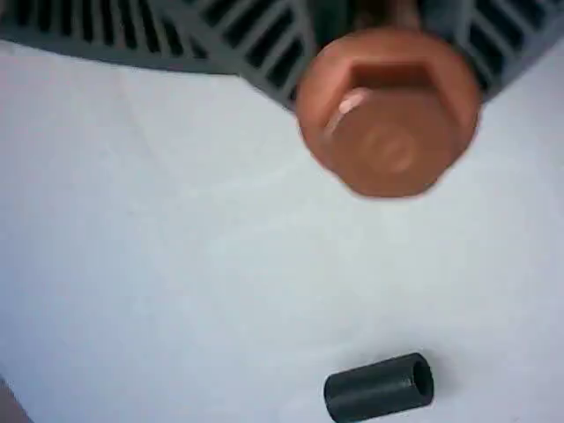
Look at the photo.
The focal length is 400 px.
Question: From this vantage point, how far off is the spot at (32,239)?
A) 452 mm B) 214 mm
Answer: B

